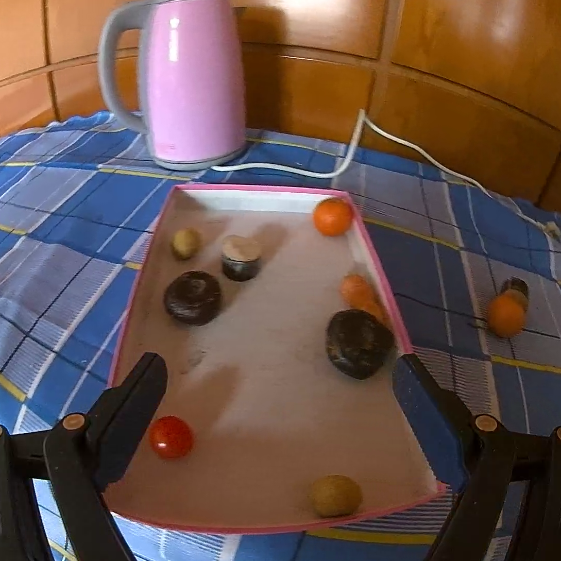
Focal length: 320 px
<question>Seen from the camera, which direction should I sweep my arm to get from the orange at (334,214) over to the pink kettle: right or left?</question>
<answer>left</answer>
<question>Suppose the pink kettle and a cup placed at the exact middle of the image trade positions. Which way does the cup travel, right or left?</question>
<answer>left</answer>
